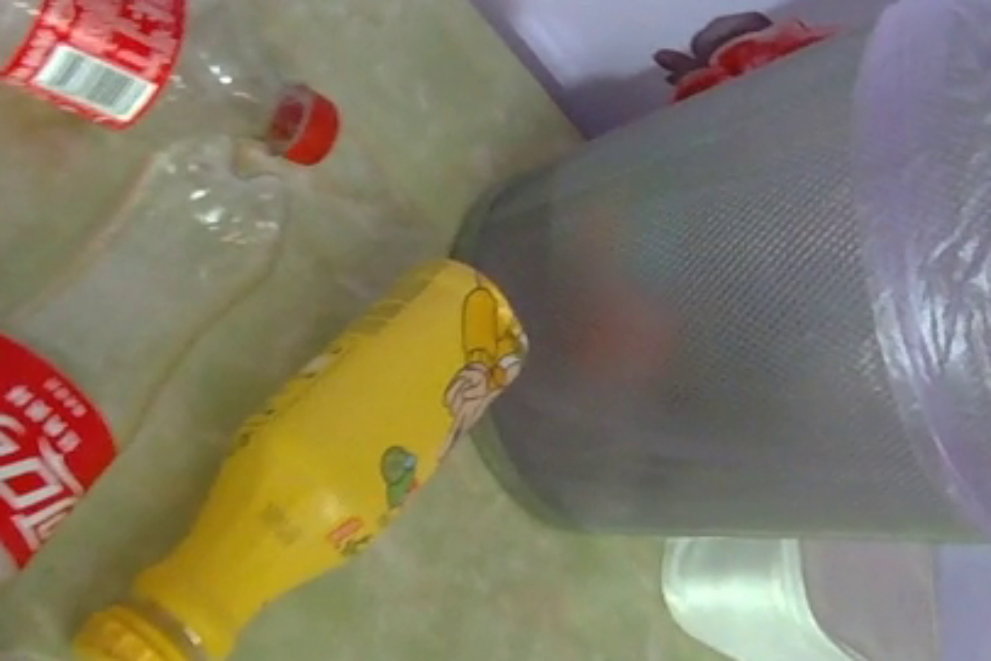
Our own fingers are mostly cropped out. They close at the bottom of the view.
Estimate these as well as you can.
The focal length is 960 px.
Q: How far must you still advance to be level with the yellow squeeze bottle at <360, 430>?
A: Estimated 225 mm.
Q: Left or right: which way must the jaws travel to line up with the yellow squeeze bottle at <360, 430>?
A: It's left for the yellow squeeze bottle at <360, 430>.
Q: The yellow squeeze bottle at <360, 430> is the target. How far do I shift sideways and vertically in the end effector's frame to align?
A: The gripper should go 58 mm to the left and 122 mm down.
